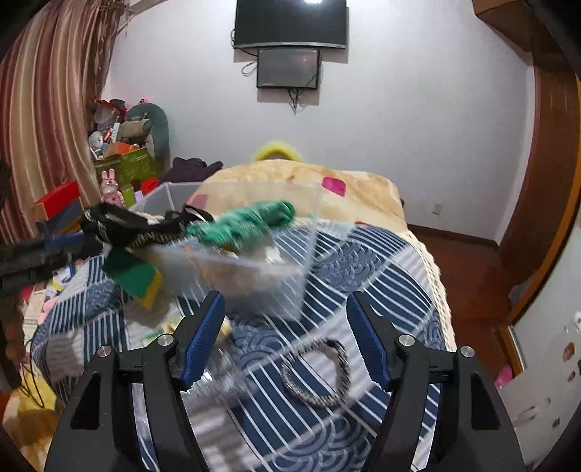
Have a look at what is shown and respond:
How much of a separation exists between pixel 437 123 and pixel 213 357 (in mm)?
1751

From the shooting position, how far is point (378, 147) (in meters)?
1.35

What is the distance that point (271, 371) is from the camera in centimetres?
16.2

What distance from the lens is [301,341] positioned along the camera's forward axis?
18.6 centimetres

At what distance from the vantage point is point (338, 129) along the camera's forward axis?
133.3 cm

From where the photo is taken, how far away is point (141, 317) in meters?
0.21

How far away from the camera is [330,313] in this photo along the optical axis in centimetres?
20.5

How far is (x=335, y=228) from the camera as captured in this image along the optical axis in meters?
0.32

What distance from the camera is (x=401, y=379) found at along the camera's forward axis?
55 mm

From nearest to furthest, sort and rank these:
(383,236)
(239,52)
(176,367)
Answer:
(176,367), (383,236), (239,52)

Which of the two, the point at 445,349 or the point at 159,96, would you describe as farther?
the point at 159,96

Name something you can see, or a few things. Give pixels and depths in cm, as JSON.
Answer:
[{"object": "blue striped bedspread", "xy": [363, 261], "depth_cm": 24.7}]

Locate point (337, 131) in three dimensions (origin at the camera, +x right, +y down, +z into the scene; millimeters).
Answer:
(351, -730, 1346)

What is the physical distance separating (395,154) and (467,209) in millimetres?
840

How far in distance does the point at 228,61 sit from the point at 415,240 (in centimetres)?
161.9

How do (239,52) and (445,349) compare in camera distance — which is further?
(239,52)

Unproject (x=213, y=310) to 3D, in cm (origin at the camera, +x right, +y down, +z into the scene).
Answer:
(-3.2, 3.1, 9.5)

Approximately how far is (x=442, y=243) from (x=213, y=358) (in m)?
1.97
